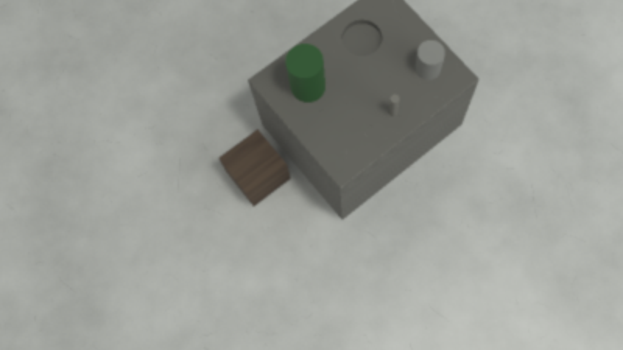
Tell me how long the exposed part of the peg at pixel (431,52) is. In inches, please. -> 0.9
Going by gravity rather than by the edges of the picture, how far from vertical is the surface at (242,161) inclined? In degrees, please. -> 90
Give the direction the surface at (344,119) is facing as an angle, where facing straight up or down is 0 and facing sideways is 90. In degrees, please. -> 0
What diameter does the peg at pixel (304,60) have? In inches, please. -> 0.8
